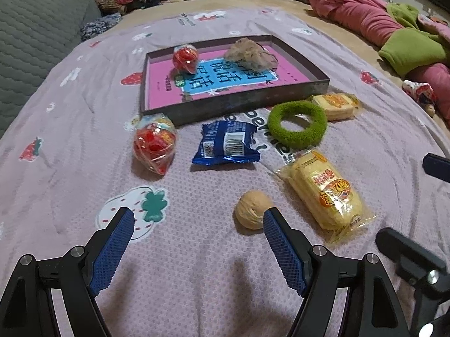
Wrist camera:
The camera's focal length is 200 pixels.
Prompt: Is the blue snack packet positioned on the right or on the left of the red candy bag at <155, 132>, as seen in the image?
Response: right

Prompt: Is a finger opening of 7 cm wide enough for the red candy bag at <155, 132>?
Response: yes

